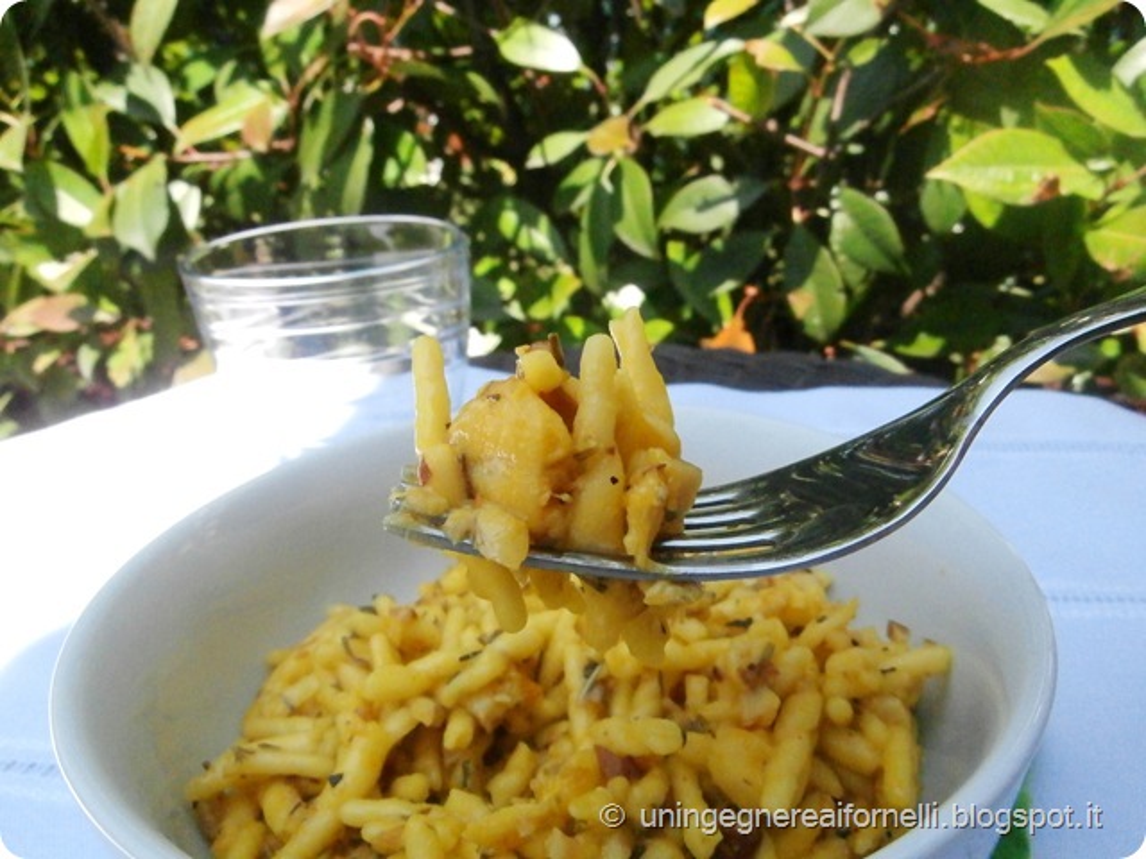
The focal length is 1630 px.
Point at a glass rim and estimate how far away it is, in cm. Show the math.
Pixel: (312, 226)
Edge pixels: (176, 265), (466, 237)
Size in the image = sqrt((466 - 176)^2 + (265 - 237)^2) = 291 px
Physical size: about 8.5 cm
Distance from the camera = focal length * physical size / size in the image = 1630 * 8.5 / 291 = 47.6 cm
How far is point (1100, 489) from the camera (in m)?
0.392
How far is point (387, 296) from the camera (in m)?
0.466
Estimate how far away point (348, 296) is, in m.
0.463
